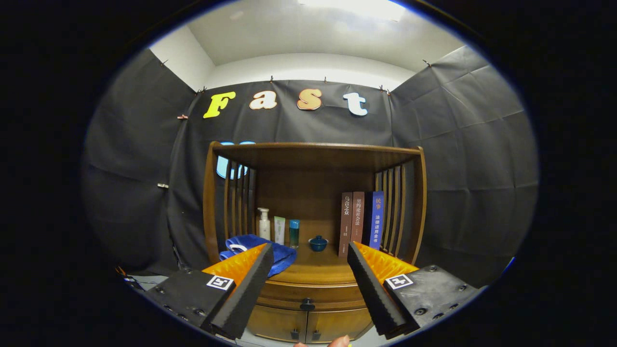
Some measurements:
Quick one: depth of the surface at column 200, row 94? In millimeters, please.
1091mm.
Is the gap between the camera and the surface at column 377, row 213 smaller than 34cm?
No.
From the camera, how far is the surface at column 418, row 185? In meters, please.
0.343m.
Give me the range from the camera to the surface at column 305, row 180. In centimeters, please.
67.9cm.
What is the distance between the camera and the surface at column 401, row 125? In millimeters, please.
1044mm.
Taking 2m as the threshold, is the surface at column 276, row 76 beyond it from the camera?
No.
